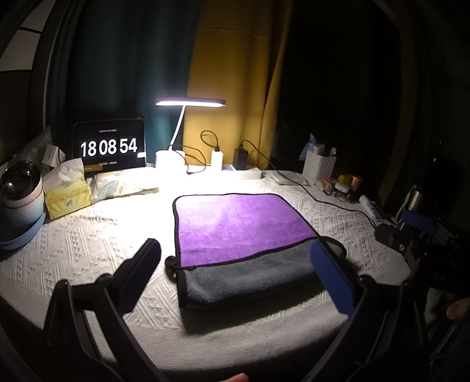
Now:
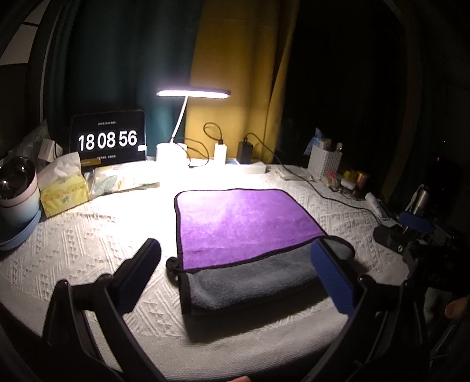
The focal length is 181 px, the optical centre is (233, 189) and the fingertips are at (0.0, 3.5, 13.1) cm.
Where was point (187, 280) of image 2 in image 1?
[184, 276]
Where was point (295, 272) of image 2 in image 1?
[287, 270]
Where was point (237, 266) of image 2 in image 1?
[231, 264]
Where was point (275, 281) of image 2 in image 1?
[266, 278]
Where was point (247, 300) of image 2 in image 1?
[239, 294]
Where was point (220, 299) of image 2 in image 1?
[214, 293]
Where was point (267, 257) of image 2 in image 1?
[260, 256]
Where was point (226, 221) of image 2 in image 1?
[222, 223]
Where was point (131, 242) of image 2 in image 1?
[132, 243]
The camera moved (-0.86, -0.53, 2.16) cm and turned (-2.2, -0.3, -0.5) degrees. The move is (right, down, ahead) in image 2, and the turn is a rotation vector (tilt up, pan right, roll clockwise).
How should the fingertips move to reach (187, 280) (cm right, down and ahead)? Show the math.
Match in image 1: (184, 276)
Lens distortion: large, but it has little effect on this depth
Corrected for the turn = (184, 276) rotated by (2.2, 0.3, 0.5) degrees = (185, 267)
Disparity in y = 267 - 280 = -13 px
Pixels from centre = 267 - 189 = 78 px
Depth = (focal length * move down - pixels from centre * move ahead) / disparity = (181 * (-0.53) - 78 * 2.16) / (-13) = (-95.93 - 168.48) / (-13) = -264.41 / (-13) = 20.3 cm
Right of the camera ≈ -5.9 cm
Down from the camera ≈ 11.6 cm
Offset = (right, down, depth) - fingertips = (-5.9, 11.6, 20.3) - (0.0, 3.5, 13.1) = (-5.9, 8.1, 7.2) cm
Is that point where the fingertips would close? no
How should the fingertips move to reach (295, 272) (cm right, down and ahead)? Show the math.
Match in image 1: (287, 270)
Lens distortion: too large to triangulate
Depth by eye ≈ 23.1 cm
Right of the camera ≈ 9.0 cm
Down from the camera ≈ 12.1 cm
Offset = (right, down, depth) - fingertips = (9.0, 12.1, 23.1) - (0.0, 3.5, 13.1) = (9.0, 8.6, 10.0) cm
Is that point where the fingertips would close? no
